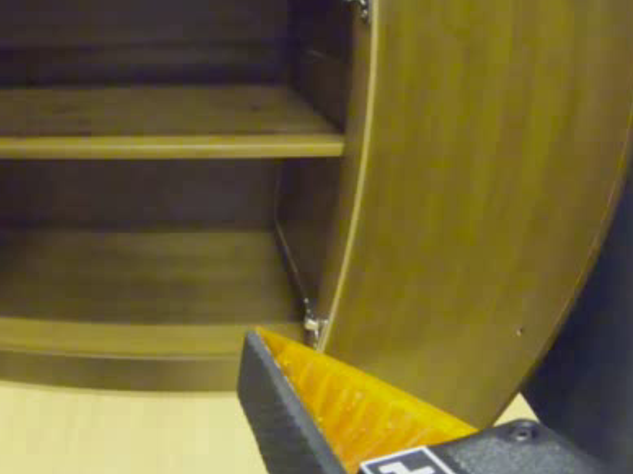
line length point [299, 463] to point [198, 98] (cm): 57.0
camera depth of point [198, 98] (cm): 60.1
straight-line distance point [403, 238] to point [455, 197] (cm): 8.2
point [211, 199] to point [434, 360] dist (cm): 55.2
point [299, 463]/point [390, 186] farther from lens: point [390, 186]
